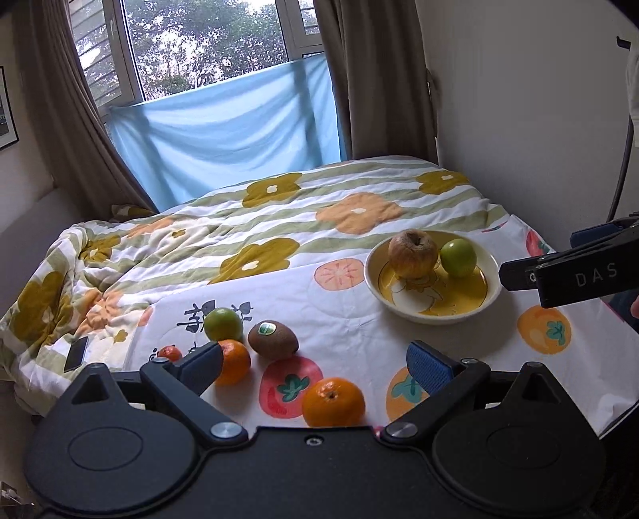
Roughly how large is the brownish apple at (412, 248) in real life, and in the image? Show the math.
True size ≈ 7.0 cm
Opposite edges: (410, 229), (416, 279)
Apparent size = √((416 − 410)² + (279 − 229)²) = 50 px
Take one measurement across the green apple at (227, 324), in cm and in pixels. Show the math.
True size ≈ 5.3 cm
Opposite edges: (203, 324), (243, 324)
Apparent size = 243 − 203 = 40 px
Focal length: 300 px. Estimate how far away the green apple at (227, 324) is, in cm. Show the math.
Distance = focal length × true size / apparent size = 300 × 5.3 / 40 = 39.8 cm
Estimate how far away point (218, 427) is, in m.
0.061
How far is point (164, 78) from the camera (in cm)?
122.7
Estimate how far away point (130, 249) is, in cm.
107.2
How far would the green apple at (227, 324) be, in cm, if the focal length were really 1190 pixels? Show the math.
Distance = focal length × true size / apparent size = 1190 × 5.3 / 40 = 157.7 cm
